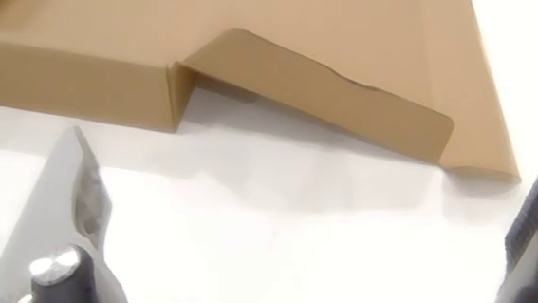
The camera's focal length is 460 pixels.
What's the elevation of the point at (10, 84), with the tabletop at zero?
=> ~2.7 centimeters
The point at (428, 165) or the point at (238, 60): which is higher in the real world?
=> The point at (238, 60)
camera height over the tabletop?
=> ~27.1 centimeters
